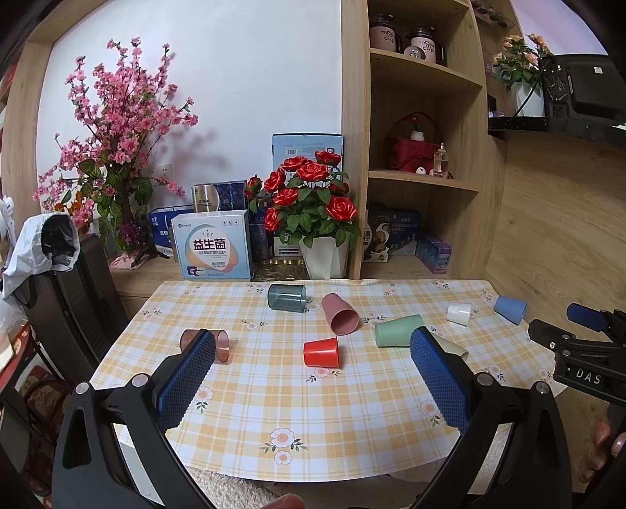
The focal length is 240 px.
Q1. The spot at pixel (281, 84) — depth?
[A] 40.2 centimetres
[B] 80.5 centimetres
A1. B

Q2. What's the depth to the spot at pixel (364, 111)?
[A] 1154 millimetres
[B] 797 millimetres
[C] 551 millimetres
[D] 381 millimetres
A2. C

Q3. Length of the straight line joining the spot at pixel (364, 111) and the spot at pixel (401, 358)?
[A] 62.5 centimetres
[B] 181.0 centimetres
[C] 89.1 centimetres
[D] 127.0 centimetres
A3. A

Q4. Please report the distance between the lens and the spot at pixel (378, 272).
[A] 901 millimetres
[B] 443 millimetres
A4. A

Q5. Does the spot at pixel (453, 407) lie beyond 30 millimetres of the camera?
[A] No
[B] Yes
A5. B

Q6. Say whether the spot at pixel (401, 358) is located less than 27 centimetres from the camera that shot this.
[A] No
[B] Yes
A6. A

